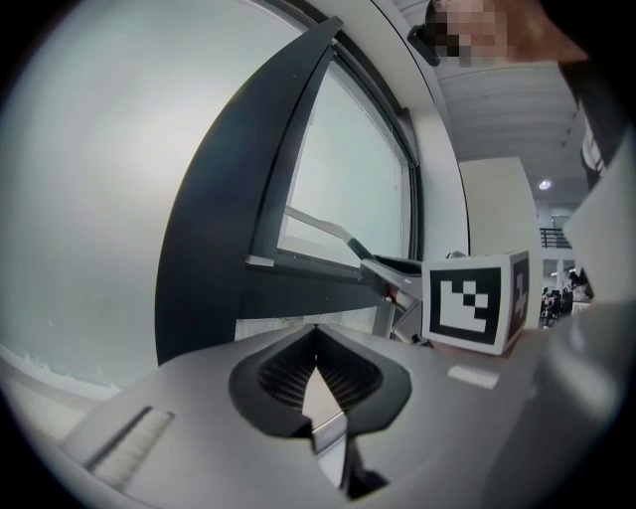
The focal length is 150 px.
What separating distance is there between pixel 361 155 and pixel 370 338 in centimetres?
58.4

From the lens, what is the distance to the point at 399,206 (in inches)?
29.70

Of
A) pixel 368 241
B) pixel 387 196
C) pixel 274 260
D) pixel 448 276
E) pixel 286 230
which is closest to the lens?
pixel 448 276

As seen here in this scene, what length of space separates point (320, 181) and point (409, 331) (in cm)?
34.4

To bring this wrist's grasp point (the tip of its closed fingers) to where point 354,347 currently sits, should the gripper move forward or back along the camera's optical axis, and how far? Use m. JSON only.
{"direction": "back", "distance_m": 0.037}

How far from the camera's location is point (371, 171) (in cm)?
52.7

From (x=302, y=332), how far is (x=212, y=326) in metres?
0.09

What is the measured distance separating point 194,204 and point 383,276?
0.20m

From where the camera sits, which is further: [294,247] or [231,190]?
[294,247]

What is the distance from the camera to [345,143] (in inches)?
16.31

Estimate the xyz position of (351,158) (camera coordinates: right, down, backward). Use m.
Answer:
(0.108, -0.311, -0.436)

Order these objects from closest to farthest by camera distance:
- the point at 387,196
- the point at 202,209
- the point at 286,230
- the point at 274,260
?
the point at 202,209 < the point at 274,260 < the point at 286,230 < the point at 387,196

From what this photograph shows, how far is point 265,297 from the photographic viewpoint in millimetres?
194

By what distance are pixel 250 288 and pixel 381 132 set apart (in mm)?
882

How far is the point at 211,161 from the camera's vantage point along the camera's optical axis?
0.10 meters

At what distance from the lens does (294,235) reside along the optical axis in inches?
11.71

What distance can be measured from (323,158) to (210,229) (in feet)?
1.13

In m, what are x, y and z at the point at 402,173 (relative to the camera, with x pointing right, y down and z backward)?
(0.527, -0.502, -0.797)

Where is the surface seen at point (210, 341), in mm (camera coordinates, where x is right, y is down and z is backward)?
(-100, 81, -110)

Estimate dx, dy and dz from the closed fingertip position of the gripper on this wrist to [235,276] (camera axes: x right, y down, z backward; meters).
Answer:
(-0.085, -0.032, -0.018)

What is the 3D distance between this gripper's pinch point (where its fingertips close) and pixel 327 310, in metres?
0.18

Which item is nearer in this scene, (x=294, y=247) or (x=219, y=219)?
(x=219, y=219)

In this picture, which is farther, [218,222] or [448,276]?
[218,222]

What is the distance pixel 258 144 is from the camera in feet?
0.44

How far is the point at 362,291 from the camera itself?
357mm

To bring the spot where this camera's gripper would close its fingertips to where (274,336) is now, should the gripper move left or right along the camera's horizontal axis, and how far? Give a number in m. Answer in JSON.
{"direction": "left", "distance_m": 0.035}

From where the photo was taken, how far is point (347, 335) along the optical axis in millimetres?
87
